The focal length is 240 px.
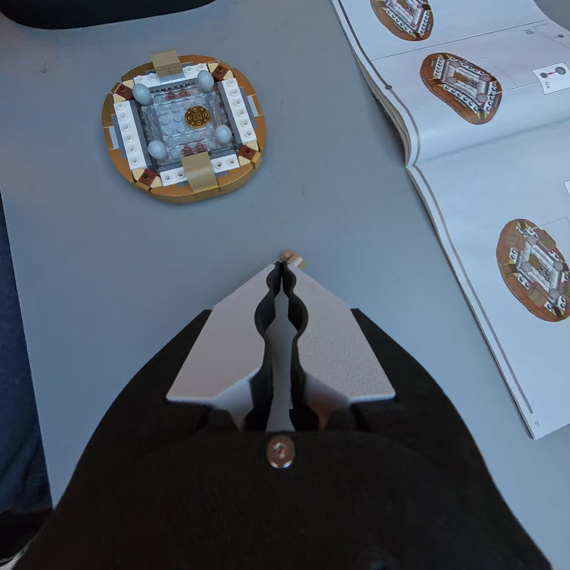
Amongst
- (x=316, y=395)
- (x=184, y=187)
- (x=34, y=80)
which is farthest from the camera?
(x=34, y=80)

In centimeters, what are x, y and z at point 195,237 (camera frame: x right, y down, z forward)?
(-6.0, -3.2, 16.0)

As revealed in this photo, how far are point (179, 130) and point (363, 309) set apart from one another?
0.165 m

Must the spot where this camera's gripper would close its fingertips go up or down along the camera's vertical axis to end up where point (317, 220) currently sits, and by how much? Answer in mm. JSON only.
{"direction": "up", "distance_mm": 32}

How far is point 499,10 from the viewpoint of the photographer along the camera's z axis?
206 mm

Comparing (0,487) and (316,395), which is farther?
(0,487)

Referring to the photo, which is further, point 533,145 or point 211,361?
point 533,145

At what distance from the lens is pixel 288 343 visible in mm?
153

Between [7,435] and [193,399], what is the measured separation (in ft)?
0.622

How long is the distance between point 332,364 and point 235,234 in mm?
117

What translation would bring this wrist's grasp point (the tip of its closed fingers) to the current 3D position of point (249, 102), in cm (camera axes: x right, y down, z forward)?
(-2.2, -10.8, 0.6)

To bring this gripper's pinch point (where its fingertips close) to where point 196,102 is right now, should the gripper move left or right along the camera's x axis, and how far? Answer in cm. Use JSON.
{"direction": "left", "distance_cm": 5.6}

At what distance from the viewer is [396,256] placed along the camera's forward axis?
0.166m

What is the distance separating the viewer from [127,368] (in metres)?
0.145

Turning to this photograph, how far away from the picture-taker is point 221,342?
0.267 ft

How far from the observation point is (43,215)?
0.156 m

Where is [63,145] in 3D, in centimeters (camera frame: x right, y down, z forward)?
(-15.2, -9.6, 16.4)

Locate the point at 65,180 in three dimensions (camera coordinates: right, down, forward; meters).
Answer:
(-0.147, -0.070, 0.161)

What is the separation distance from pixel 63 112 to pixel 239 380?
0.229 meters

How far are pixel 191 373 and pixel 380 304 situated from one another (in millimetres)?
128

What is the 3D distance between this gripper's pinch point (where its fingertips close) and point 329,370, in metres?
0.092

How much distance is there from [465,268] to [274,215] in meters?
0.138

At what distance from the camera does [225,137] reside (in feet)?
0.478

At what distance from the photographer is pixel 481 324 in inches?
6.30

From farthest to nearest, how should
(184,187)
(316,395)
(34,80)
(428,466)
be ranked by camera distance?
(34,80) → (184,187) → (316,395) → (428,466)

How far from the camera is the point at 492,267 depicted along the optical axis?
16.8 centimetres

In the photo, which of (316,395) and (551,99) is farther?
(551,99)
